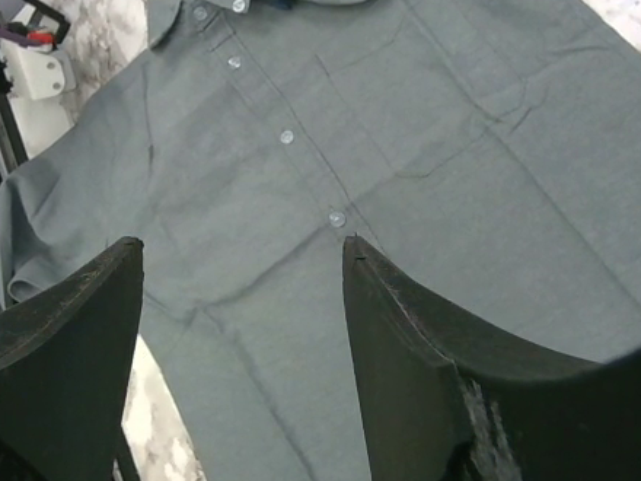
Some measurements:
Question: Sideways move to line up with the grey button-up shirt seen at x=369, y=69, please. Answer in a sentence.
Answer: To line the gripper up with the grey button-up shirt, it needs to move 90mm to the right.

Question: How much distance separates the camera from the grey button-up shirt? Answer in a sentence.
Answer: The distance between the lens and the grey button-up shirt is 447mm.

